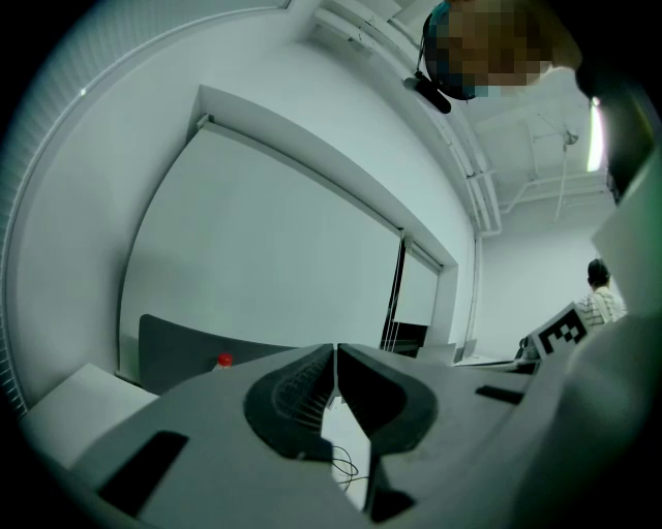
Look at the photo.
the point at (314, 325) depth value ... 0.651 metres
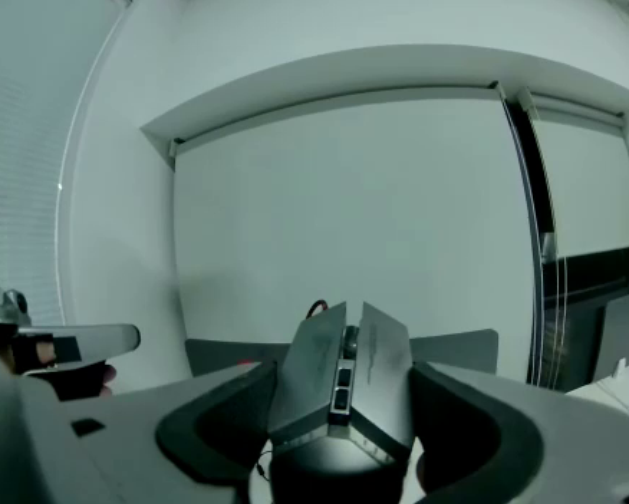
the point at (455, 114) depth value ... 0.522 metres
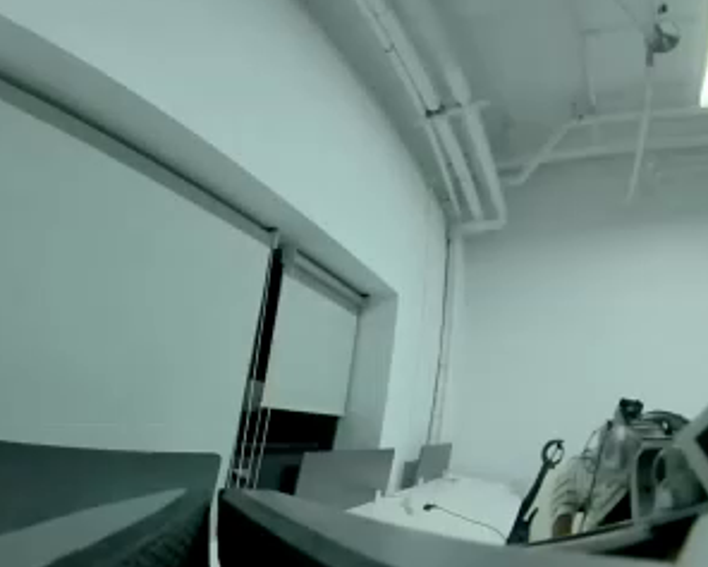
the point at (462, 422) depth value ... 2.706 metres
